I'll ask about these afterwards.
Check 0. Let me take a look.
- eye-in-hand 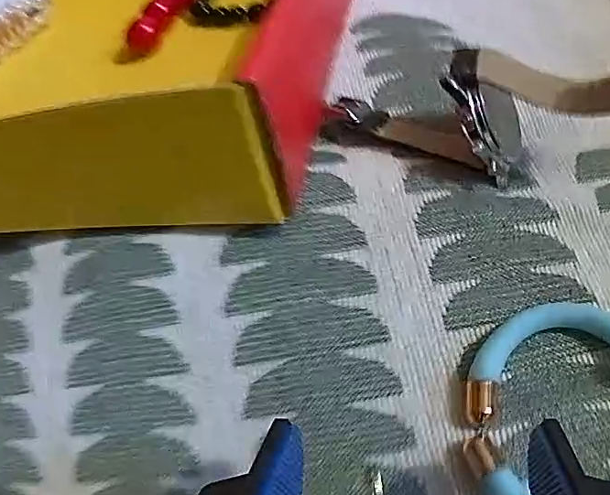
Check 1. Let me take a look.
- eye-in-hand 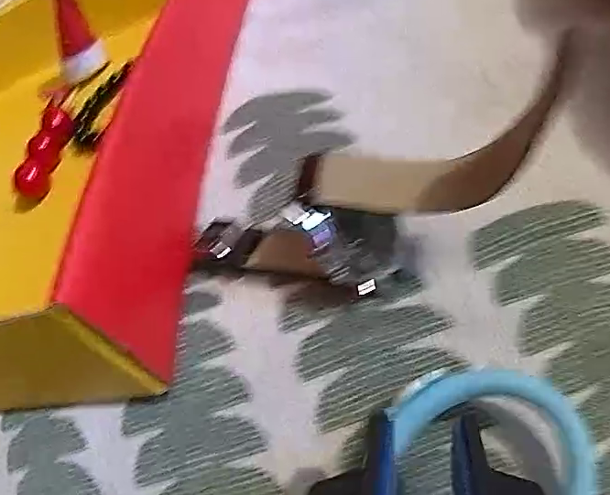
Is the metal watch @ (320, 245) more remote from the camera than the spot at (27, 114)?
No.
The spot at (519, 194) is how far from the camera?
7.2 inches.
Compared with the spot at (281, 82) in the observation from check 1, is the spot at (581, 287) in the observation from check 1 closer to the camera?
Yes.
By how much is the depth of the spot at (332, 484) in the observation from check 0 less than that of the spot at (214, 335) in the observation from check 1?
1.4 inches.
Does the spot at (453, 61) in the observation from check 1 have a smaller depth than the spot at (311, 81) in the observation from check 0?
No.
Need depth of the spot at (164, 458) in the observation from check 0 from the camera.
6.3 inches.
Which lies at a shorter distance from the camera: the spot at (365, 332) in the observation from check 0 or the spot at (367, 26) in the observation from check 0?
The spot at (365, 332) in the observation from check 0.
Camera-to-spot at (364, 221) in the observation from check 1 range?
6.6 inches.
